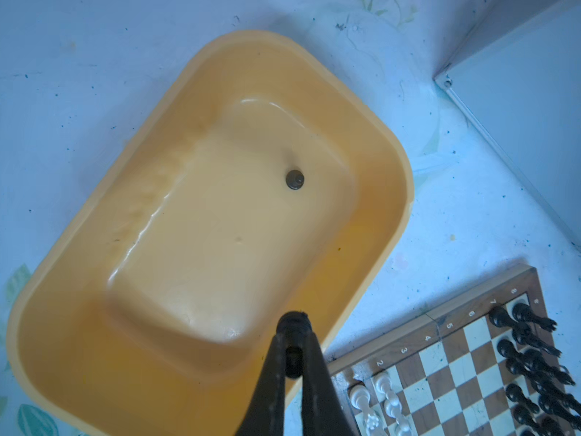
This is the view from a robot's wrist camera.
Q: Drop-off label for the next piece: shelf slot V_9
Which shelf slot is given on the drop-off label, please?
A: The drop-off label gives shelf slot V_9.
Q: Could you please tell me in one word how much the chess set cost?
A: Unknown
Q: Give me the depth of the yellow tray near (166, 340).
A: 21.1 cm
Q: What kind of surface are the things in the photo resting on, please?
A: They are resting on a pale, bluish-white surface with some marks and faint green patterns on it.
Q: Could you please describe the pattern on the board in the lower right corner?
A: It has a checkered pattern of alternating brown and white squares.
